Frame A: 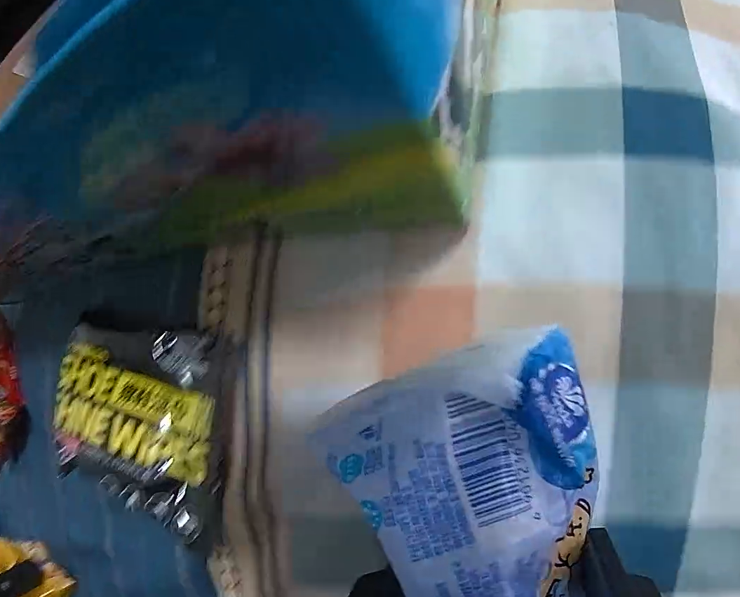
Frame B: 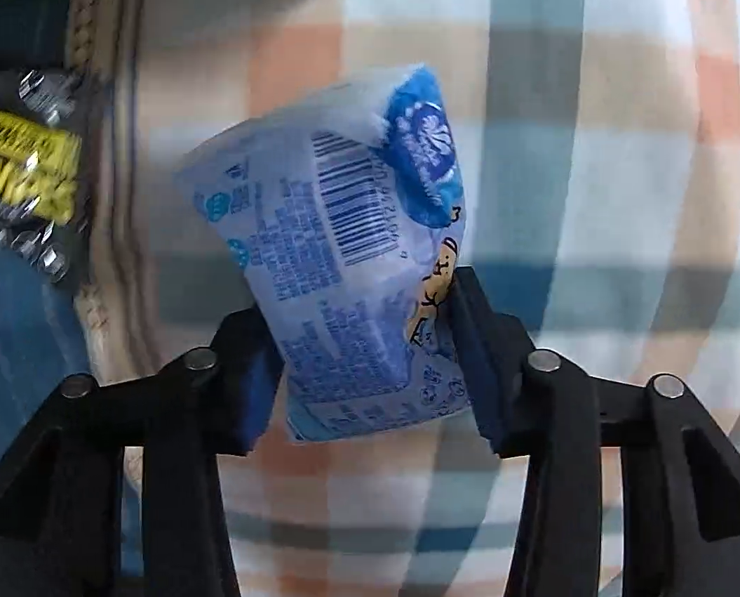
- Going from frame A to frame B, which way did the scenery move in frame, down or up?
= up
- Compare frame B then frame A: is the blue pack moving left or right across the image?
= right
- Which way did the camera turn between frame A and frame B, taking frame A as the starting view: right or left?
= right
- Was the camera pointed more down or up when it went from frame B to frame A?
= up
